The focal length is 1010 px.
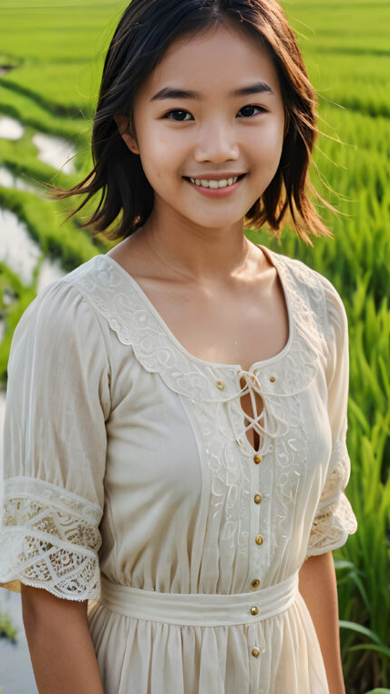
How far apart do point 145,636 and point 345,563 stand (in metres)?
1.06

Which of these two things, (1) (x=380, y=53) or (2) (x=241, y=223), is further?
(1) (x=380, y=53)

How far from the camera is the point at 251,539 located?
1.07 metres

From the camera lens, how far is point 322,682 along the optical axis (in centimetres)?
121

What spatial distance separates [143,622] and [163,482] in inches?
7.1

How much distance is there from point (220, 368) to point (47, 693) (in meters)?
0.38

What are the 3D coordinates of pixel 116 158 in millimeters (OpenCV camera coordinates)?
(-95, -226, 1213)

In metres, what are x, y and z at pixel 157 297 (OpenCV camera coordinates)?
(-0.04, -0.05, 1.12)

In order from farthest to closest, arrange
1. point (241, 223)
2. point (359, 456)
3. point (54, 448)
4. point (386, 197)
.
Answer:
point (386, 197)
point (359, 456)
point (241, 223)
point (54, 448)

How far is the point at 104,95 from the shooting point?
44.9 inches

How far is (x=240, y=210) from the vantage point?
43.1 inches

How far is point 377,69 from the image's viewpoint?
10001 mm

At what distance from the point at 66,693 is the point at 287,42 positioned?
739 mm

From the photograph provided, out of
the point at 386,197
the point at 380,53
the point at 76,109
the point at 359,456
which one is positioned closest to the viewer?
the point at 359,456

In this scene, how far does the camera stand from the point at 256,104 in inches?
42.1

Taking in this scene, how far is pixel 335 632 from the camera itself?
1.32 metres

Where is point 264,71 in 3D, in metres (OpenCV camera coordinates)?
(0.07, -0.29, 1.09)

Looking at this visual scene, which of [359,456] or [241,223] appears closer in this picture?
[241,223]

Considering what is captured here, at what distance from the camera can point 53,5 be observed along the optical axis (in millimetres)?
15424

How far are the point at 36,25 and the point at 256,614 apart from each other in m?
17.1

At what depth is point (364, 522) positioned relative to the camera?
2129mm

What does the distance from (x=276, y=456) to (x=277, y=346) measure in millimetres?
150
